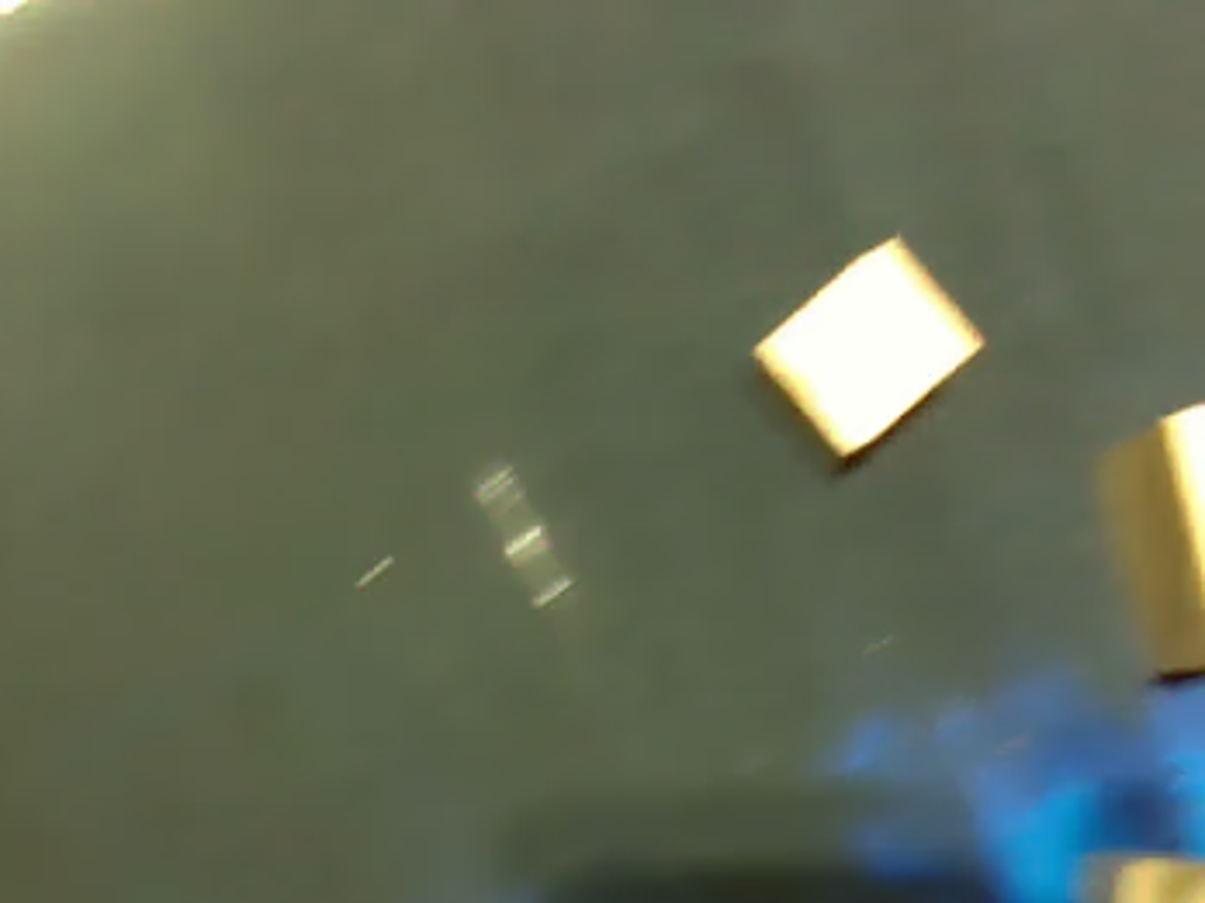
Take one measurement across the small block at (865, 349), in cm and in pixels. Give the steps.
Real size ≈ 3.1 cm
Opposite edges: (817, 293), (916, 409)
Size in the image = √((916 - 817)² + (409 - 293)²) = 153 px
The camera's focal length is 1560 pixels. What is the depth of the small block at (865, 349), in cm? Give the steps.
Depth = focal length · real size / size in the image = 1560 · 3.1 / 153 = 31.6 cm
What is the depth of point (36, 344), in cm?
34.9
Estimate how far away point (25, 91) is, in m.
0.352
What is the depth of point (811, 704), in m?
0.348
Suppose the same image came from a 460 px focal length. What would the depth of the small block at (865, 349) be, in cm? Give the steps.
Depth = focal length · real size / size in the image = 460 · 3.1 / 153 = 9.3 cm
